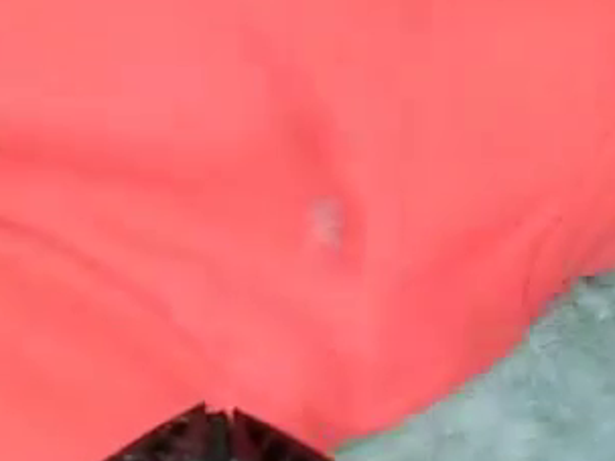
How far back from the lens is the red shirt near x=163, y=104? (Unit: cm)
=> 18.7 centimetres.
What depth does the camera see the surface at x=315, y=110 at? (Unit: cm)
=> 18.7 centimetres.
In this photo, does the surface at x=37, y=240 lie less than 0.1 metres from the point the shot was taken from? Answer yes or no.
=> No.
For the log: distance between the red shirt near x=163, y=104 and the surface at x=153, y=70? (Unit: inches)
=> 0.3 inches.
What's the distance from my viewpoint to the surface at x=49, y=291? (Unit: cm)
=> 20.1 centimetres.
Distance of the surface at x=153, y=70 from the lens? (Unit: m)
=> 0.184 metres.
